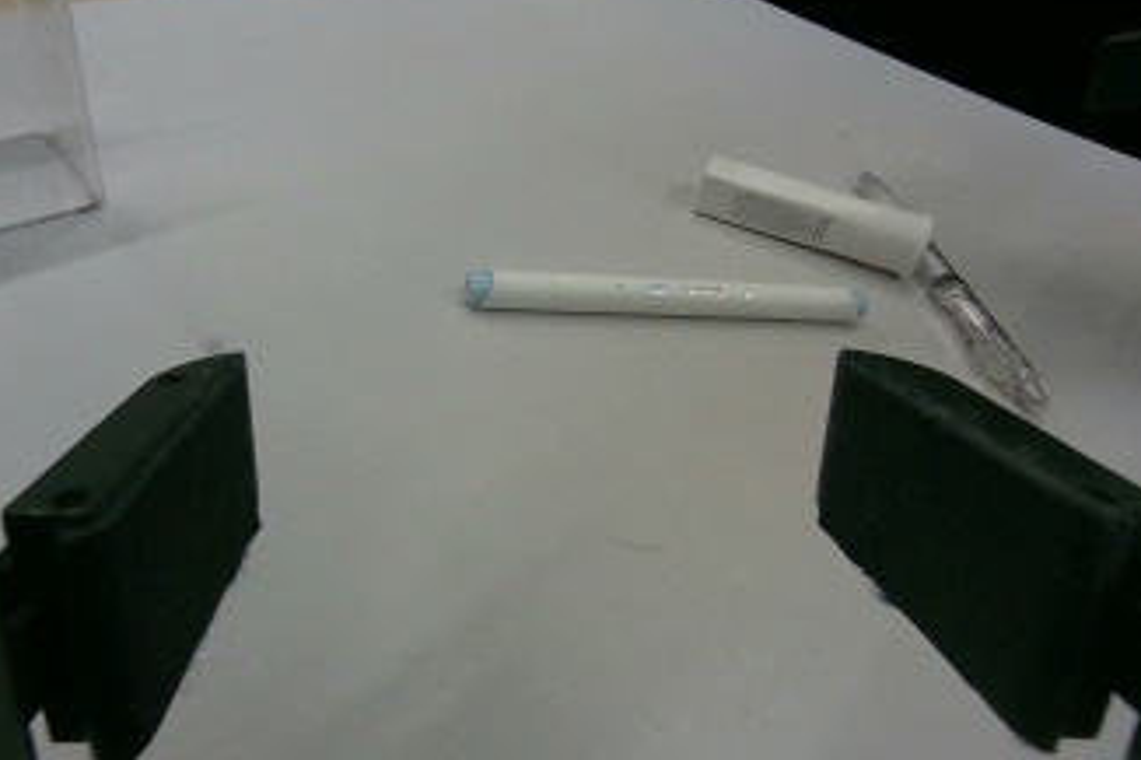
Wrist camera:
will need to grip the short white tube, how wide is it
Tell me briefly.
Something like 0.023 m.
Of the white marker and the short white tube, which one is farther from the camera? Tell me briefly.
The short white tube.
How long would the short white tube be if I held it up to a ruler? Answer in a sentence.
It's 0.089 m long.
